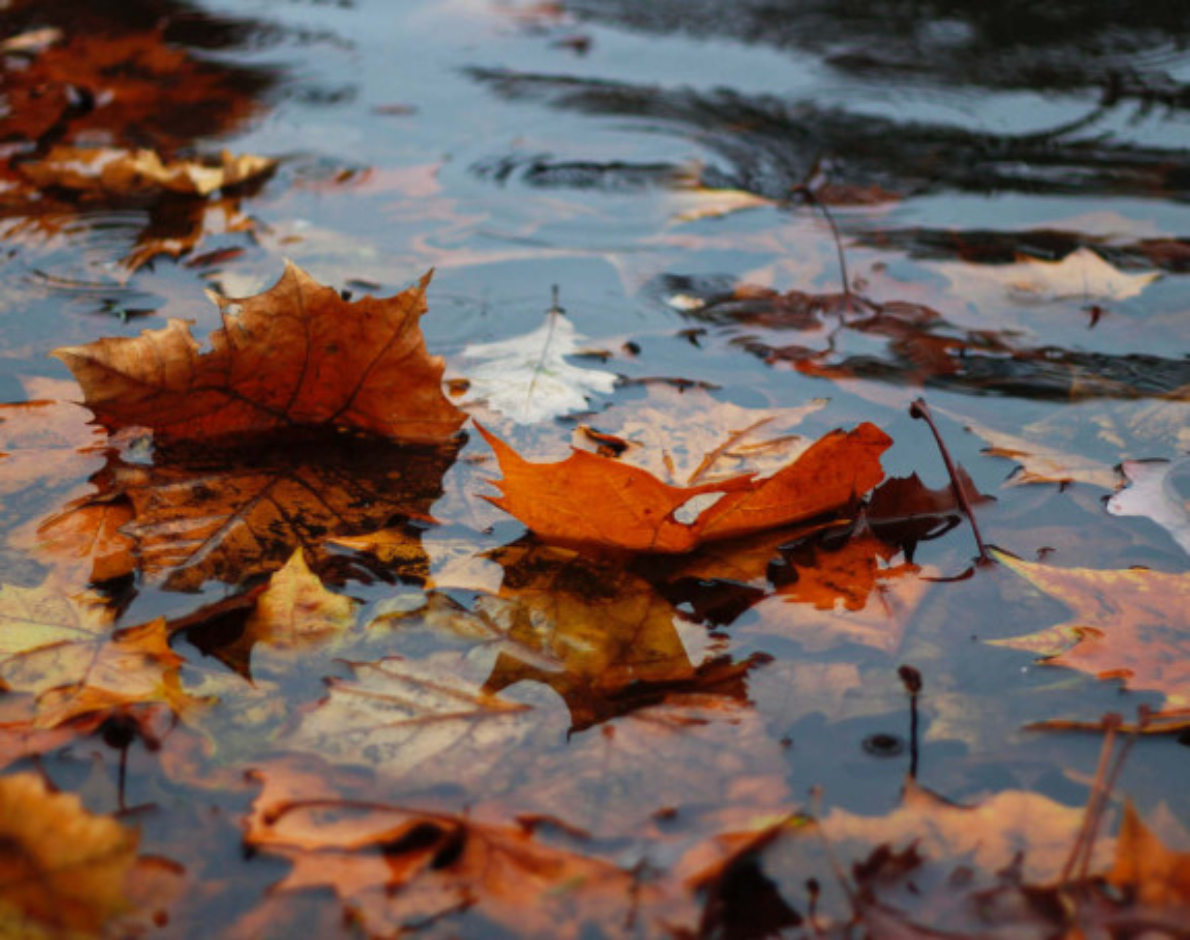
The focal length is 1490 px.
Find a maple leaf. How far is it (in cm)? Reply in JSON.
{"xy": [274, 369], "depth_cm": 53.5}
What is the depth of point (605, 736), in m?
0.434
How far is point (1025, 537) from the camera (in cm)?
51.4
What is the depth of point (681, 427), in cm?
57.2
